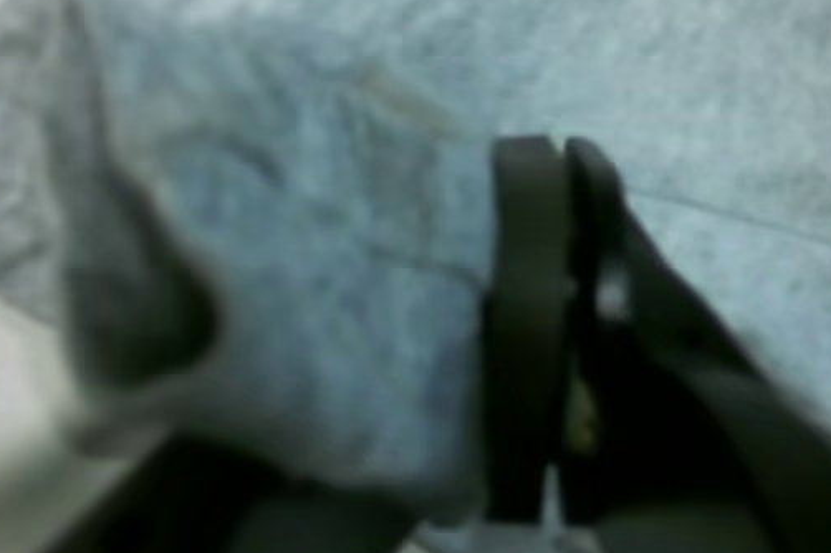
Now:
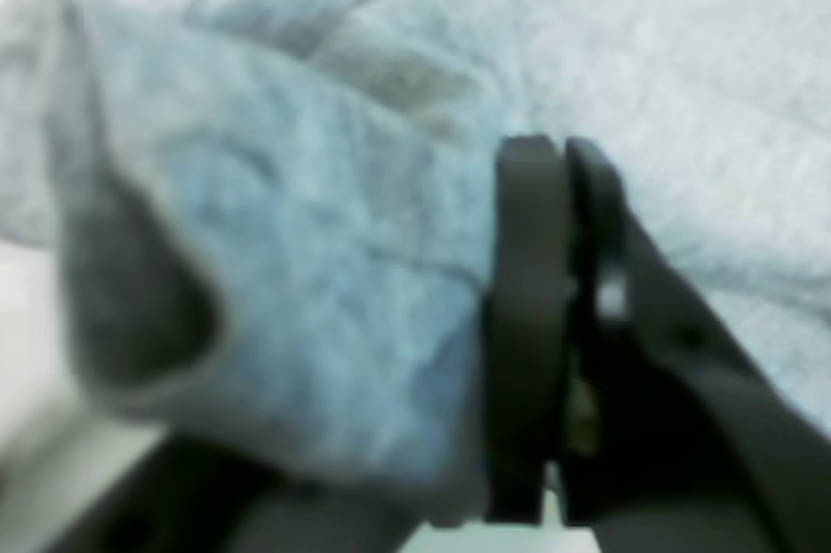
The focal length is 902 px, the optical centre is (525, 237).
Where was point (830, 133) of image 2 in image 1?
[707, 204]
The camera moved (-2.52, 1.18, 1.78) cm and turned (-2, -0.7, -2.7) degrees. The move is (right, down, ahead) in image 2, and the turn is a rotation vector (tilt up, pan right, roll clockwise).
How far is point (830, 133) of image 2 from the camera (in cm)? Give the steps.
Same point in image 1: (707, 204)
Lens distortion: small
With the camera's turn undone = (707, 204) rotated by (2, 0.7, 2.7) degrees = (721, 181)
Disparity in x = 721 - 830 = -109 px
Pixels from centre = 721 - 525 = 196 px
Depth = (focal length · move right - pixels from centre · move ahead) / disparity = (902 · (-2.52) - 196 · 1.78) / (-109) = (-2273.04 - 348.88) / (-109) = -2621.92 / (-109) = 24.1 cm
